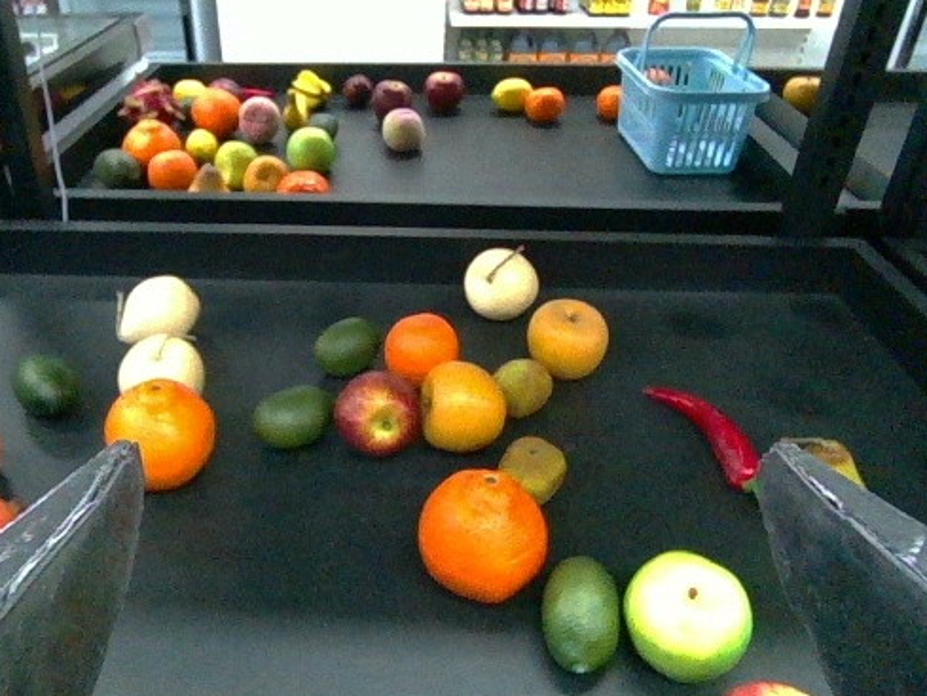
Determine whether the red apple at (376, 410) is narrower than 16 cm. Write 1 for yes and 0 for no.
1
Does the orange at (482, 530) measure less than 22 cm from side to side? Write 1 for yes and 0 for no.
1
What's the camera's distance to the red apple at (376, 410)? Answer in centimetres.
Roughly 68 cm
